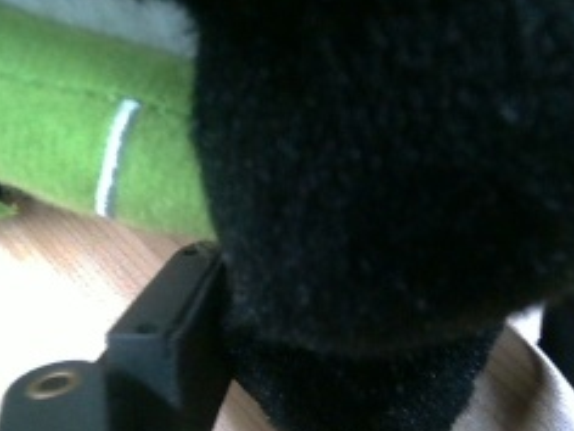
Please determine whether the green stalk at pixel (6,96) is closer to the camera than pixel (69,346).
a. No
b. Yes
b
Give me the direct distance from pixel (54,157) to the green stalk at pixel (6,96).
8 mm
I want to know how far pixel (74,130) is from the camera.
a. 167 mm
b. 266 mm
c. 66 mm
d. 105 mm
c
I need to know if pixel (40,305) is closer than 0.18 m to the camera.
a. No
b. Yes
b
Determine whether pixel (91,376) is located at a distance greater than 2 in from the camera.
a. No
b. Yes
b
